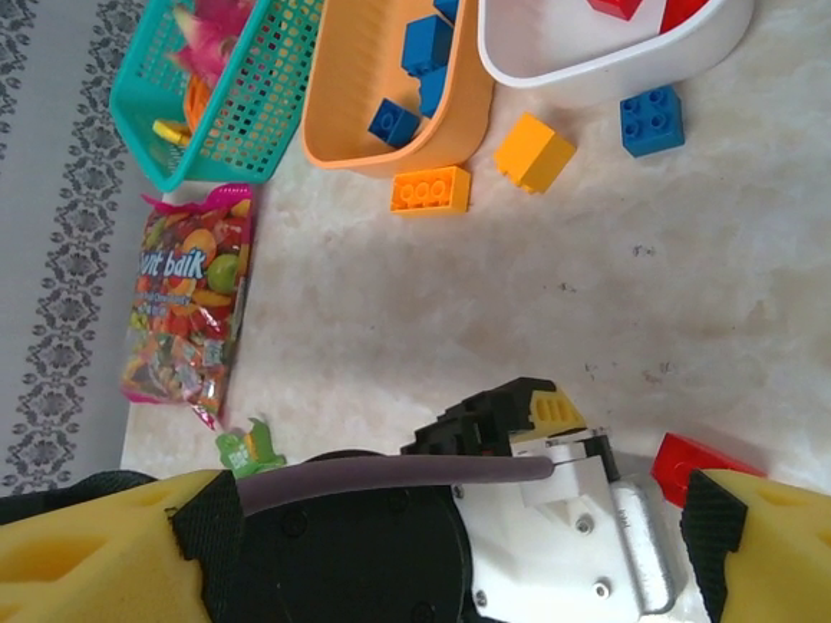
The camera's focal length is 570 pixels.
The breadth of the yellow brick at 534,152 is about 0.042 m.
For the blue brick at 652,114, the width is 0.033 m.
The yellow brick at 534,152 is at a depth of 0.364 m.
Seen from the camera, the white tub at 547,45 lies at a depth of 0.409 m.
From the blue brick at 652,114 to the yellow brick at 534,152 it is 0.075 m.
